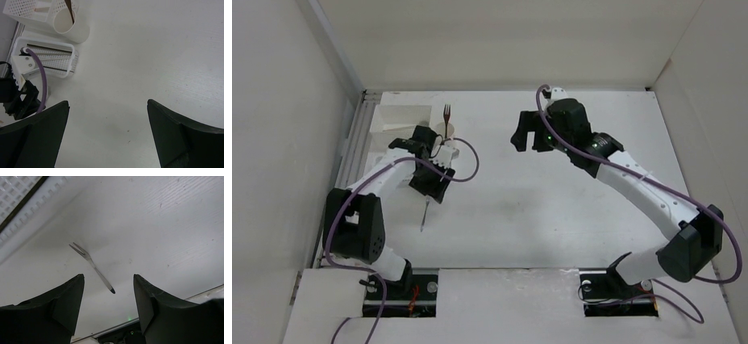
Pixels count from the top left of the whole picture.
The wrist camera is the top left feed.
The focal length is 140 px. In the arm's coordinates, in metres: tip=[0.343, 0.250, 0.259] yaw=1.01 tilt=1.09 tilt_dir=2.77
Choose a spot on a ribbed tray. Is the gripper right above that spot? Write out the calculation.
Ribbed tray: at (49, 57)
Spot straight below the gripper: (141, 106)
Offset right in the image: about -0.310 m
Offset up in the image: about 0.176 m
Image right, in the arm's axes = (cos(yaw), sin(yaw)) = (cos(1.01), sin(1.01)) = (0.532, 0.847)
Image up, in the arm's axes = (-sin(yaw), cos(yaw)) = (-0.847, 0.532)
Move = offset right * image right + offset up * image up = -0.310 * (0.532, 0.847) + 0.176 * (-0.847, 0.532) = (-0.314, -0.169) m
Goal = tip + move = (0.343, 0.250) + (-0.314, -0.169) = (0.029, 0.081) m
Distance to move = sqrt((-0.314)^2 + (-0.169)^2) = 0.357 m
Lined up (within 0.02 m)? 0.357 >= 0.02, so no
